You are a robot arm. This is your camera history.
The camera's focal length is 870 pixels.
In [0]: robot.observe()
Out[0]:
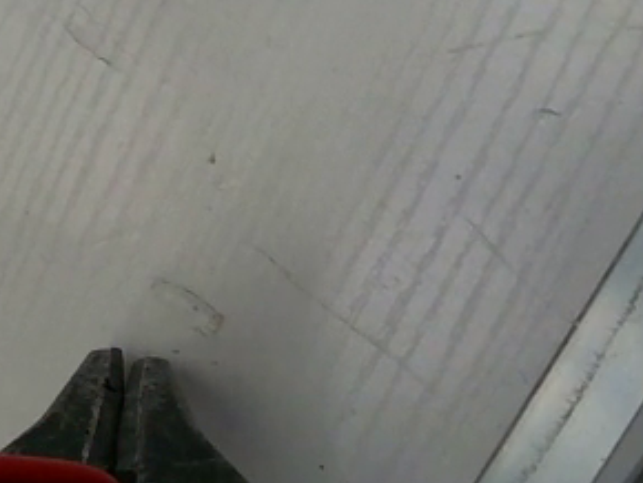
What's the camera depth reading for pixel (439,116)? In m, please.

0.148

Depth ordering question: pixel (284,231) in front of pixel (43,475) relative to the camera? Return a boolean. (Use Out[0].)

false

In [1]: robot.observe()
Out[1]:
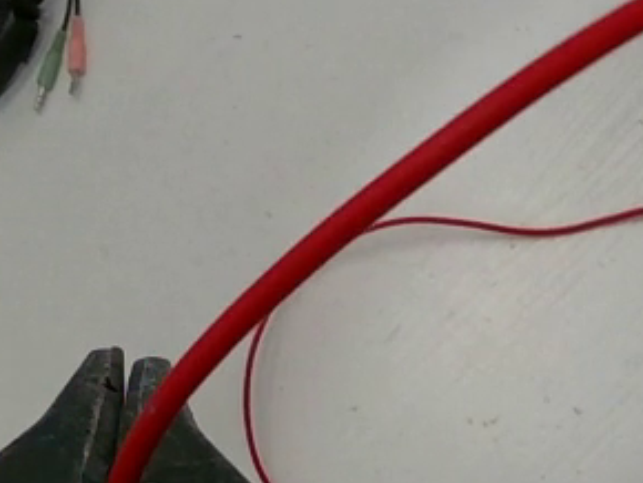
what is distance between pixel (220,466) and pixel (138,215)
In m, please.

0.358

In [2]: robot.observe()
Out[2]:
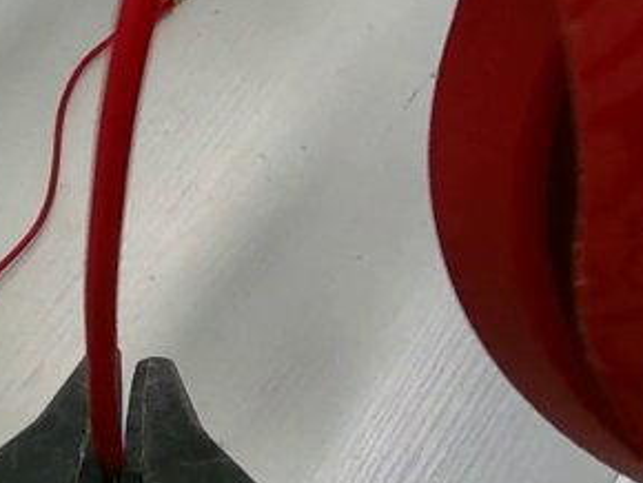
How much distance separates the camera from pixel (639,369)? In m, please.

0.083

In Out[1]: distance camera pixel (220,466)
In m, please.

0.093

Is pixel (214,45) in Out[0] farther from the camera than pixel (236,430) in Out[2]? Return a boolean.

false

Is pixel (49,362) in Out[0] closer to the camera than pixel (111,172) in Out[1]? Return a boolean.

true

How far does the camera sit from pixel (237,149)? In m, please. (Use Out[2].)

0.372

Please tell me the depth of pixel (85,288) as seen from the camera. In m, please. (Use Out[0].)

0.146

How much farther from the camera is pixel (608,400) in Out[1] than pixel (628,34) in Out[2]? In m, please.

0.296

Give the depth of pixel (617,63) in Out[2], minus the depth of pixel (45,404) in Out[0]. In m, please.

-0.076

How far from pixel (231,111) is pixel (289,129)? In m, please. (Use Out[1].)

0.033

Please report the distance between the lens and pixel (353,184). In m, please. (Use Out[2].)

0.378

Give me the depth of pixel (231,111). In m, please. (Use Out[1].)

0.438

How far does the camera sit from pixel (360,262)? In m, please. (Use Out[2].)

0.370

